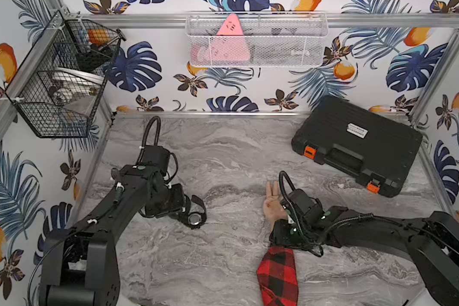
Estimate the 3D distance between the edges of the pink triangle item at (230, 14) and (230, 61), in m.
0.133
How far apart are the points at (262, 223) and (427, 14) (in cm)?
79.2
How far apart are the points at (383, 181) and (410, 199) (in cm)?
11.8
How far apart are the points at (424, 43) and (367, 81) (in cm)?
20.9
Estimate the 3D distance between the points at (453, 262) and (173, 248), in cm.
68.5
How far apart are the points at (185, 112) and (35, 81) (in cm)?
56.9
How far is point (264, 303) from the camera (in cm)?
80.2
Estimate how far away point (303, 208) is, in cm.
72.4
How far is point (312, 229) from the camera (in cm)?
68.4
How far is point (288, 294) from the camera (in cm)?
79.2
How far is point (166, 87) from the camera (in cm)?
119.5
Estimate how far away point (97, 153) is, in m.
1.177
